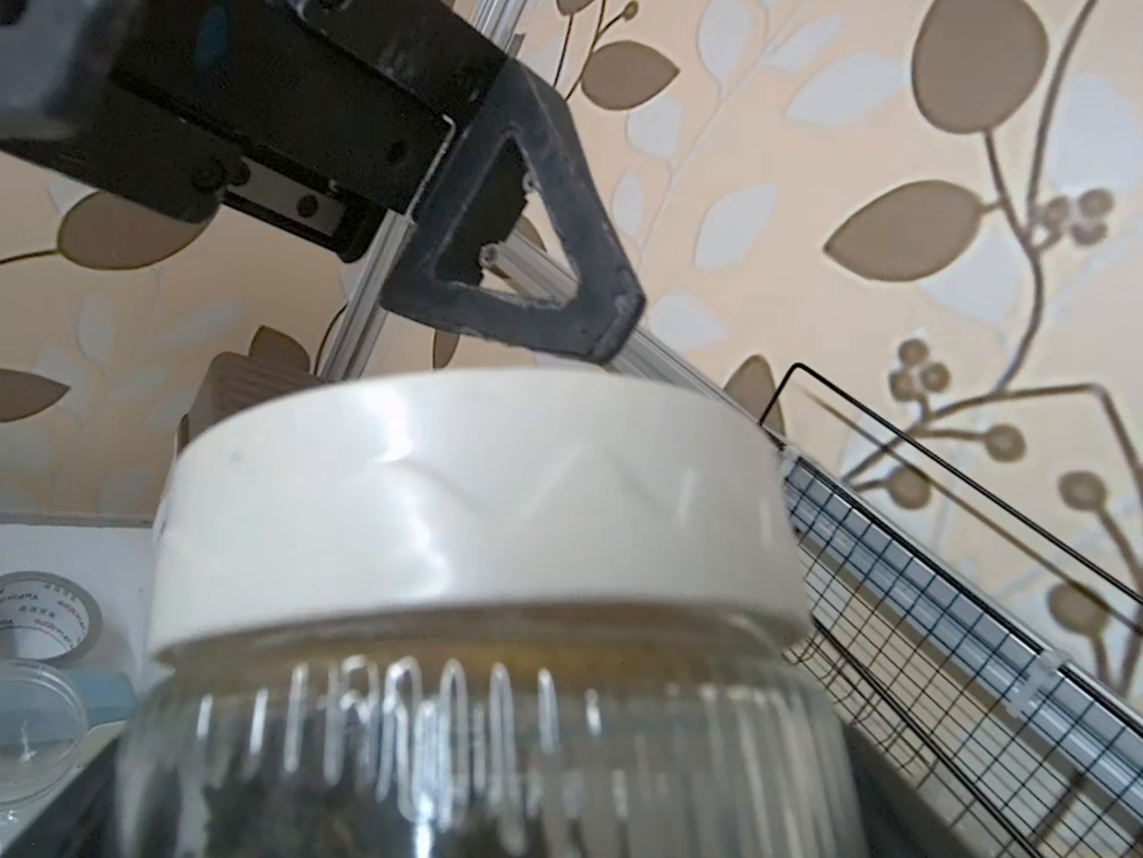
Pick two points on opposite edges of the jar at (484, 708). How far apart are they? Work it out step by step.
Physical size ≈ 7.0 cm
Endpoints: (140, 708), (830, 708)
Size in the image = 830 - 140 = 690 px
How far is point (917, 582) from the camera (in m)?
0.410
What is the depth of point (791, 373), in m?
0.513
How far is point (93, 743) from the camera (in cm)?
53.9
